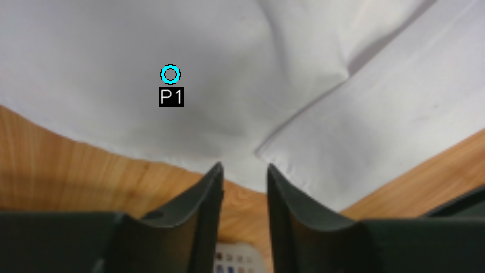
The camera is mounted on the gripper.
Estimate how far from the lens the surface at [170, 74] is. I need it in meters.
approximately 0.132 m
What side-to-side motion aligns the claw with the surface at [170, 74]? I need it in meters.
left 0.040 m
